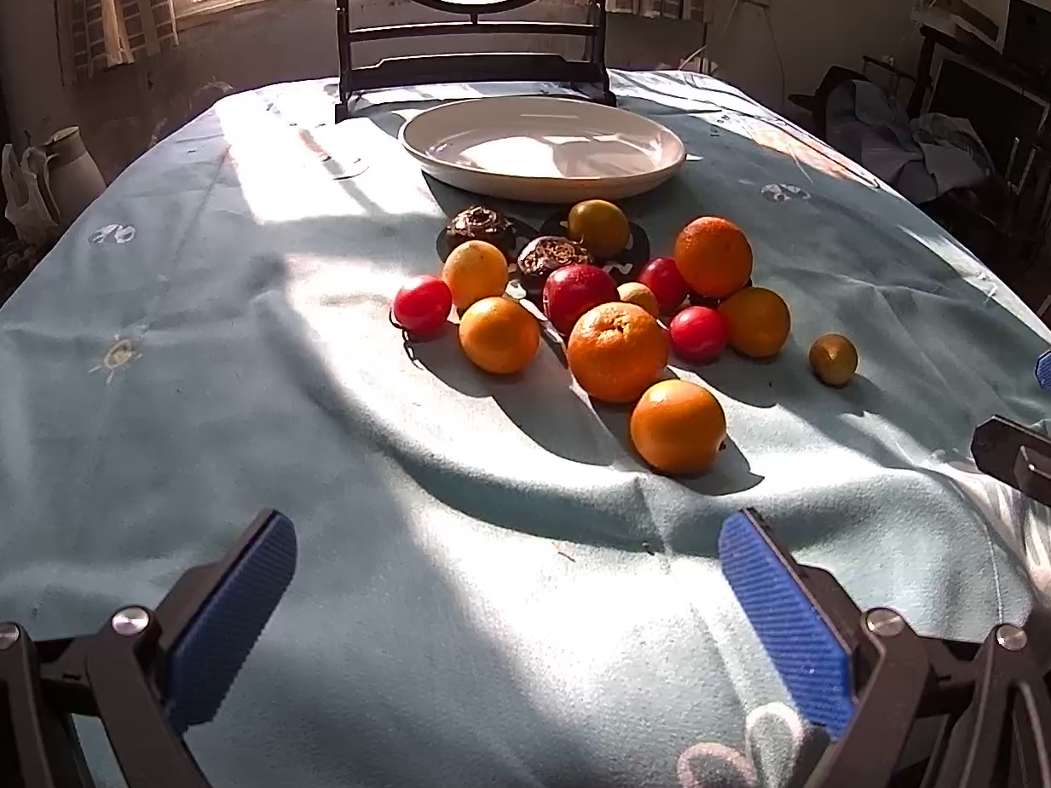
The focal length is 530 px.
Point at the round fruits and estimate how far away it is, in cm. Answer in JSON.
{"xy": [618, 351], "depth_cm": 22.2}
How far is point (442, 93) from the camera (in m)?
0.672
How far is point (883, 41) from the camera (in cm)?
109.4
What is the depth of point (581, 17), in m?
1.096
